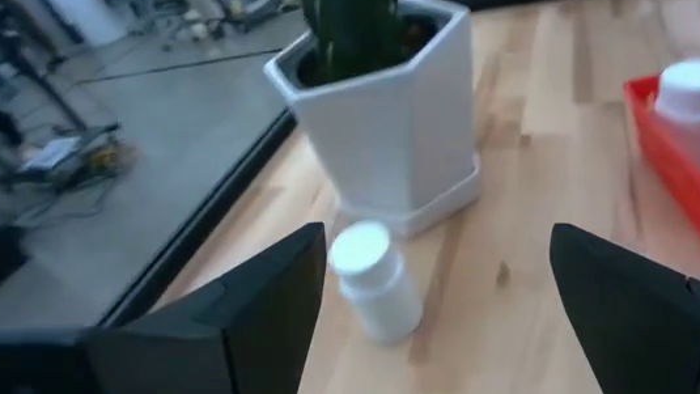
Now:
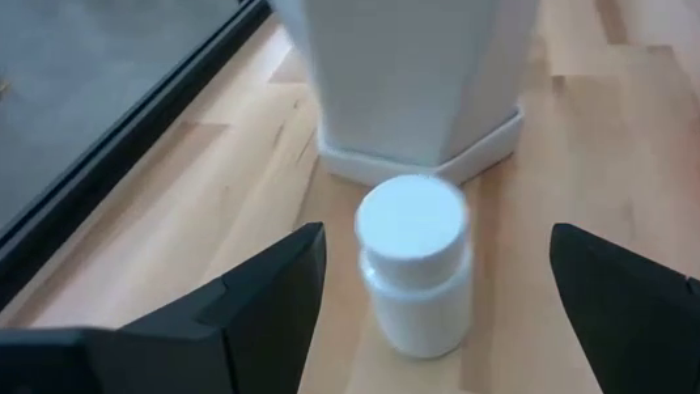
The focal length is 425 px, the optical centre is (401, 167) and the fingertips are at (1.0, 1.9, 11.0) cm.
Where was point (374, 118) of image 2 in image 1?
[362, 184]
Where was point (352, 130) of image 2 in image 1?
[354, 191]
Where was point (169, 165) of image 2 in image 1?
[240, 222]
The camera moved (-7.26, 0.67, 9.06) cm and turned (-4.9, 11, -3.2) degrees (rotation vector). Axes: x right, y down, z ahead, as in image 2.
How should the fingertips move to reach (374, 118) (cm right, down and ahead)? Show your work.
In image 1: (362, 184)
Lens distortion: small
Corrected for the turn = (362, 184) rotated by (4.9, -11, 3.2) degrees = (277, 143)
Parallax in x = 277 − 374 = -97 px
Pixels from centre = 277 − 401 = -124 px
Depth = (focal length × move right − pixels from centre × move ahead) / parallax = (425 × (-7.26) − (-124) × 9.06) / (-97) = (-3085.5 − (-1123.44)) / (-97) = -1962.06 / (-97) = 20.2 cm
Right of the camera = (x − centre x) × depth / focal length = (374 − 401) × 20.2 / 425 = -1.3 cm
Down from the camera = (y − centre y) × depth / focal length = (118 − 167) × 20.2 / 425 = -2.3 cm
From the fingertips = (right, down, depth) − fingertips = (-1.3, -2.3, 20.2) − (1.0, 1.9, 11.0) = (-2.3, -4.2, 9.2) cm
Between the fingers? no
